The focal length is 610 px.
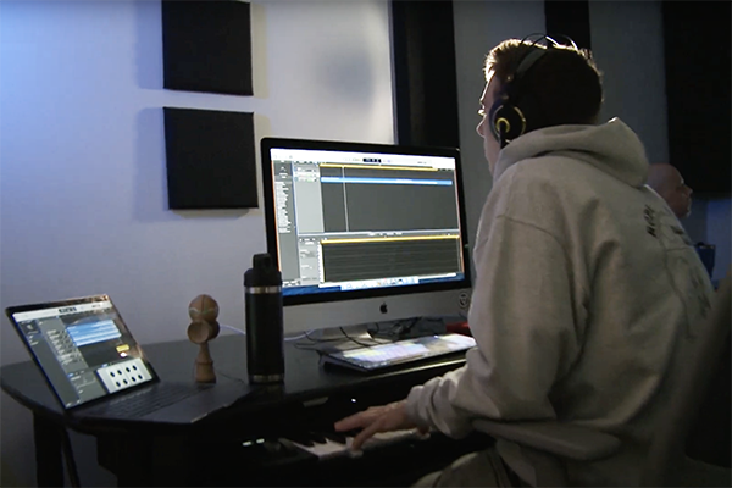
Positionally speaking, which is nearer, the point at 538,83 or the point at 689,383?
the point at 689,383

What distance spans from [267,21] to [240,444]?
1.48 metres

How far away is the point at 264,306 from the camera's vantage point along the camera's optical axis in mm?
1139

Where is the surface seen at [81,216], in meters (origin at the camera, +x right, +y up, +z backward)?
(-0.80, 0.08, -1.72)

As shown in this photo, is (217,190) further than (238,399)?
Yes

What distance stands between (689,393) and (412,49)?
189 centimetres

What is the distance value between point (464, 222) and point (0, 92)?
129 centimetres

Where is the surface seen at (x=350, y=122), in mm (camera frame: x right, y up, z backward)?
(-55, 441, -2234)

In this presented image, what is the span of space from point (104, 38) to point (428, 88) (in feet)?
3.77

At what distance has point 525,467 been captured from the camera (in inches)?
38.1

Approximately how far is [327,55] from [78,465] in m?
1.53

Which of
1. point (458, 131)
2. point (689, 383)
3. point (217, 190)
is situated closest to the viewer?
point (689, 383)

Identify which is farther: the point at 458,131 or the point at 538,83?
the point at 458,131

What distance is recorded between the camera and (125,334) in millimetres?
1189

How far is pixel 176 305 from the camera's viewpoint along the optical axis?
186 centimetres

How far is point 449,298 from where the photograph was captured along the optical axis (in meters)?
1.68

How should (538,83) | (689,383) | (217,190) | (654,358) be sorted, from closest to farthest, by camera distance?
(689,383) → (654,358) → (538,83) → (217,190)

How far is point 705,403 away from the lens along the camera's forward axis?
0.69 m

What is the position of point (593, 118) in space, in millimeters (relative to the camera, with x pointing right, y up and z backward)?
(431, 237, -1163)

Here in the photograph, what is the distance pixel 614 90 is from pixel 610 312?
2.33 m

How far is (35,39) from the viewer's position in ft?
5.48

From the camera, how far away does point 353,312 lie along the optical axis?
59.3 inches

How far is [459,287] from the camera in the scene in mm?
1715
